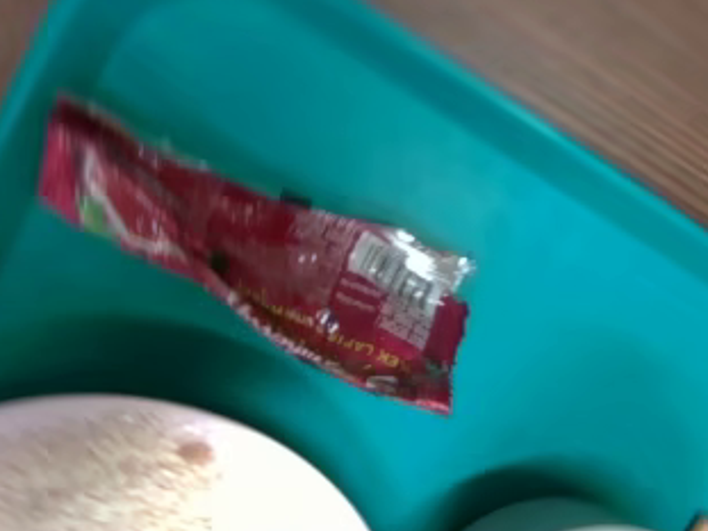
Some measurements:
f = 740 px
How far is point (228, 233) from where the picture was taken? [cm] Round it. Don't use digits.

Twenty-three centimetres

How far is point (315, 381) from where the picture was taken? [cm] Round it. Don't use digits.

Twenty-six centimetres

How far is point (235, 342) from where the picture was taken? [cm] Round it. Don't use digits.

Twenty-five centimetres

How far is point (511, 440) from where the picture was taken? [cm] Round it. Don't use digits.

Twenty-seven centimetres

